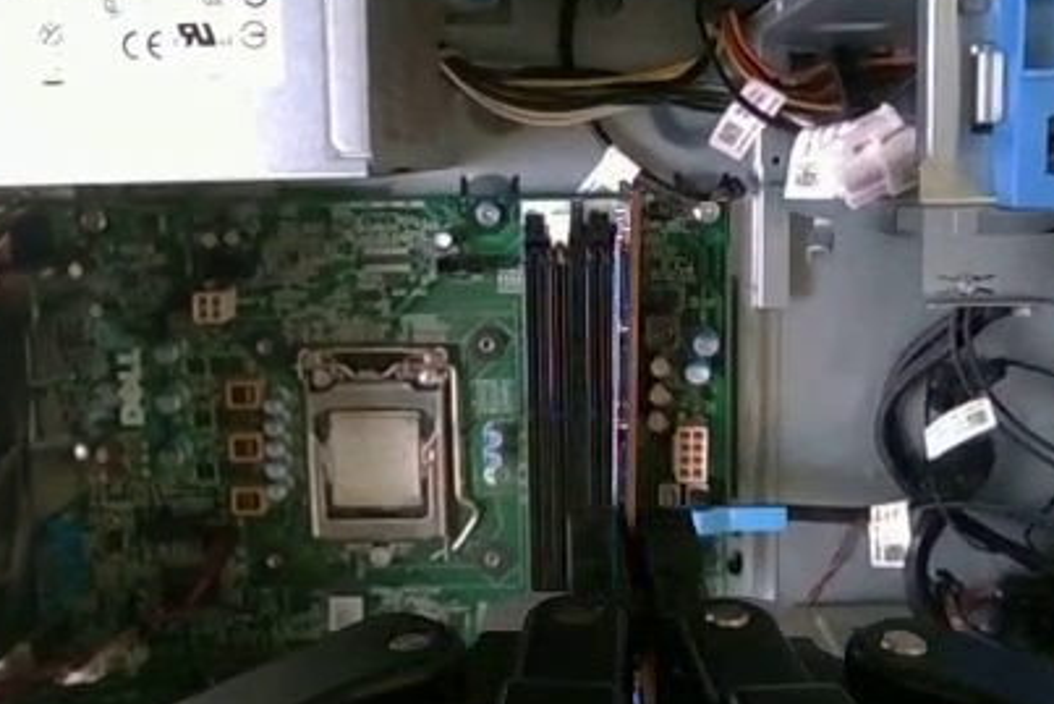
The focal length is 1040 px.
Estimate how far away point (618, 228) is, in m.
0.333
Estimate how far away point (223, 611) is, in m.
0.358
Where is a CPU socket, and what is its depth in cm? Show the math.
Pixel: (383, 435)
Edges: (379, 349), (379, 540)
Size in the image = 540 − 349 = 191 px
Actual size ≈ 6.5 cm
Depth = focal length × actual size / size in the image = 1040 × 6.5 / 191 = 35.4 cm
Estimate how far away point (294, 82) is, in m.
0.198
